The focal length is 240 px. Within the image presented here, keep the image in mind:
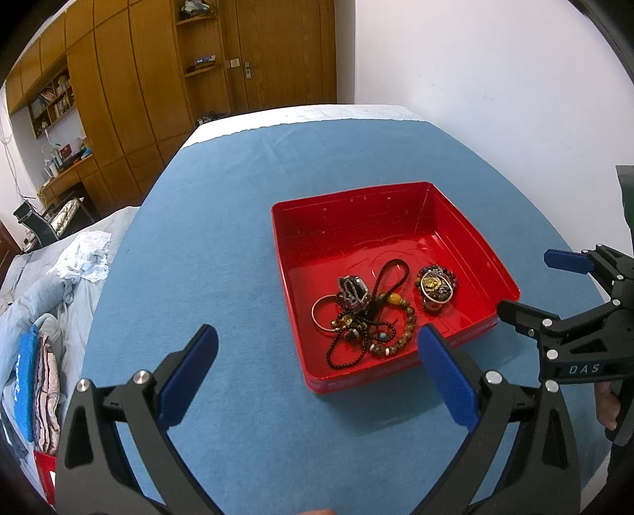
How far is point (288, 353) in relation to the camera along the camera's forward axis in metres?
0.247

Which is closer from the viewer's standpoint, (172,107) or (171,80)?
(171,80)

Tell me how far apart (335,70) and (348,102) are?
1.694 ft

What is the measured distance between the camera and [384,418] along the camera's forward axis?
19.5cm

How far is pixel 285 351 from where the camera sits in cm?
24.8

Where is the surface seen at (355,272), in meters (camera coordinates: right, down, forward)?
(0.050, 0.014, 0.315)

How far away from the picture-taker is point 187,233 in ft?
1.258

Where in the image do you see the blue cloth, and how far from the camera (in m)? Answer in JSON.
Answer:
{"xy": [222, 246], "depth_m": 0.357}

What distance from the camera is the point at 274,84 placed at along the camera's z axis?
76.60 inches

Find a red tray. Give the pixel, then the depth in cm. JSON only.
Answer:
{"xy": [349, 214], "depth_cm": 35.0}

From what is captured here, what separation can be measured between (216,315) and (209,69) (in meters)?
2.040

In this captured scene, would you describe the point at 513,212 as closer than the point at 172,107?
Yes

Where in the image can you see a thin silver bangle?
(319,312)

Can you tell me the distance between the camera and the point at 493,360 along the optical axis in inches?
8.56

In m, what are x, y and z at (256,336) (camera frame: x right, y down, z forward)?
(-0.070, 0.085, 0.260)

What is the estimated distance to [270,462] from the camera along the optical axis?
0.167 meters

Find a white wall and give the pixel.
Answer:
[495, 79]

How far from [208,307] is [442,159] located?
64.5 centimetres

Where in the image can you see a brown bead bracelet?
(408, 321)

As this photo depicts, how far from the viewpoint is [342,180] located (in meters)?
0.466

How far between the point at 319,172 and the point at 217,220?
232 millimetres
